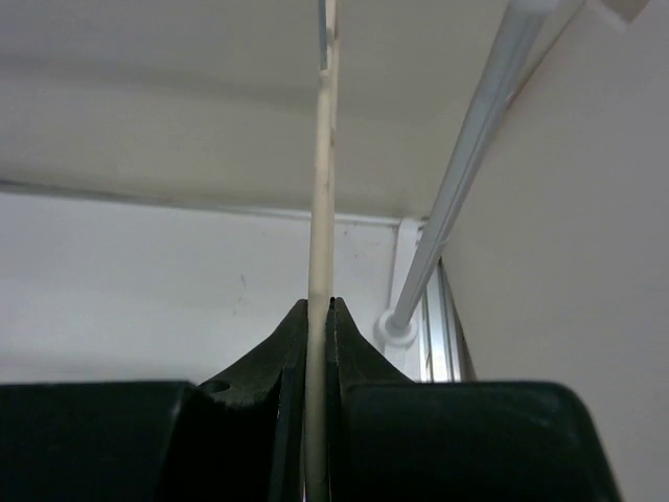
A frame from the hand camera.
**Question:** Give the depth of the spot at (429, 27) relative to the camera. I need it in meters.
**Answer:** 0.421 meters

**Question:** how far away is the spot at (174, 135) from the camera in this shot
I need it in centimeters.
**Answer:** 56.6 centimeters

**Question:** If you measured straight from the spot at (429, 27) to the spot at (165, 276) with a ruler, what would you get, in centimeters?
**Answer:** 47.8 centimeters

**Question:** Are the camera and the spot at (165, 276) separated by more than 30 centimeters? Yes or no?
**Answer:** yes

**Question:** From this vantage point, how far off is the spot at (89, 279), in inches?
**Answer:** 23.5 inches

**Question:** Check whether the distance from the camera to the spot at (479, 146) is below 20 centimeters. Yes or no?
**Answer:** no

